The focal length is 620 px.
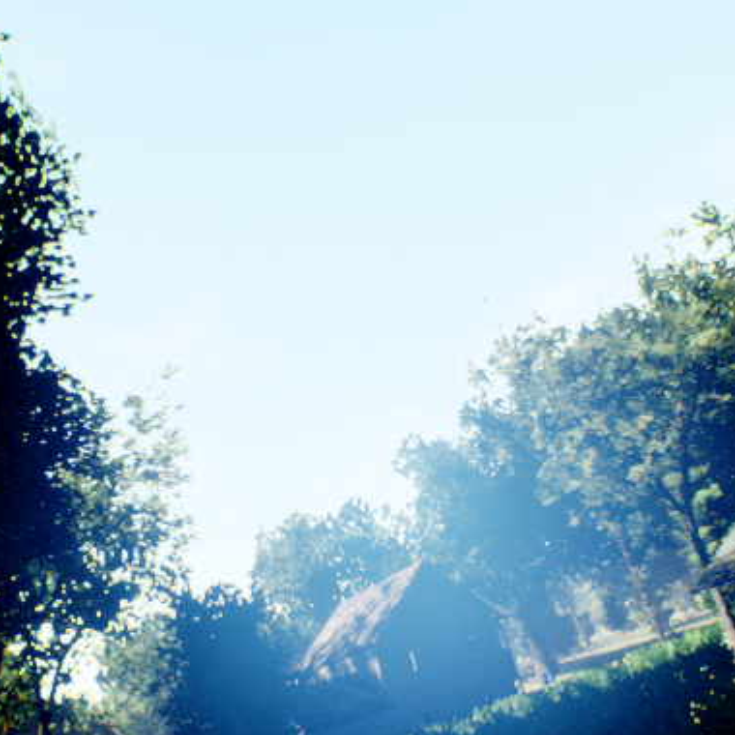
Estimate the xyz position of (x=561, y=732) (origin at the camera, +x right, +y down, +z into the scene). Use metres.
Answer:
(3.08, 5.78, 9.09)

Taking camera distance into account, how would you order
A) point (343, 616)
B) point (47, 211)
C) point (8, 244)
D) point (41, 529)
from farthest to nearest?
point (343, 616)
point (41, 529)
point (47, 211)
point (8, 244)

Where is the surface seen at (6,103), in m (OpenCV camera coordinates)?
(-8.70, -6.23, 16.03)

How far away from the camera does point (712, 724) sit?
22.3 feet

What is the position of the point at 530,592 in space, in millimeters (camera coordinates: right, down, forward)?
(20625, 28594, 74743)

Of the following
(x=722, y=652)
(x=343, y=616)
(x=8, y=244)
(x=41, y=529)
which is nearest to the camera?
(x=8, y=244)

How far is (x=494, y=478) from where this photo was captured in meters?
77.6

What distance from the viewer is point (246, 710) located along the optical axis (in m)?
14.6

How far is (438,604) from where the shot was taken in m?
39.3

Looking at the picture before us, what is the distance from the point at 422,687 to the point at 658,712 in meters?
31.5

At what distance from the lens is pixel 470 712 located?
3604 centimetres

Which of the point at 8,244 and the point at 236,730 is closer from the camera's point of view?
the point at 236,730

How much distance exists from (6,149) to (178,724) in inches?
582

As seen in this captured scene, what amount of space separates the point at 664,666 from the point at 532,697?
9787mm

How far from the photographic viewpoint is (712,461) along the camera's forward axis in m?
65.9

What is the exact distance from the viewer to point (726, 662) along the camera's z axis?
3174 cm

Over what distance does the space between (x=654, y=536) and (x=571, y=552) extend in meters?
11.8

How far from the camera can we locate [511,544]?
72.7m

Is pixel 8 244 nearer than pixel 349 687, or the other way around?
pixel 8 244

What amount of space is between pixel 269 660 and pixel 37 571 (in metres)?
16.6

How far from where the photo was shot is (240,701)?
14812 millimetres

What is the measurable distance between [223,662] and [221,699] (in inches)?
41.8
